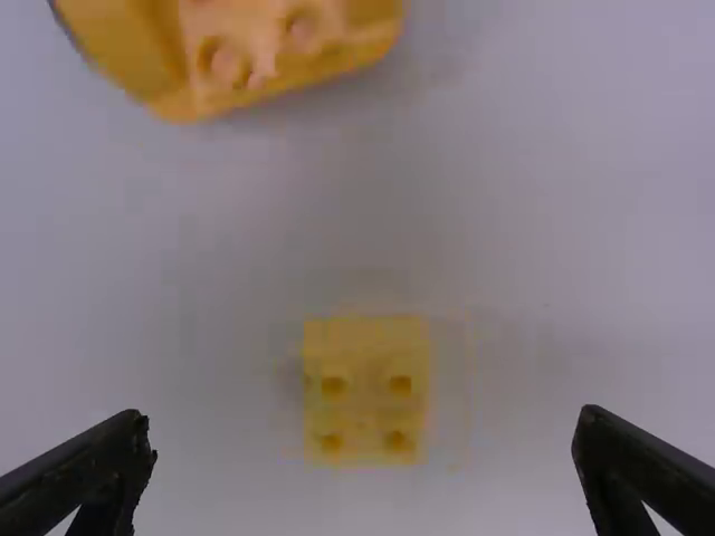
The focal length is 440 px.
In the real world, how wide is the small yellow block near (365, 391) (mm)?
30 mm
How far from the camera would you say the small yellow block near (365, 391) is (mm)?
104 mm
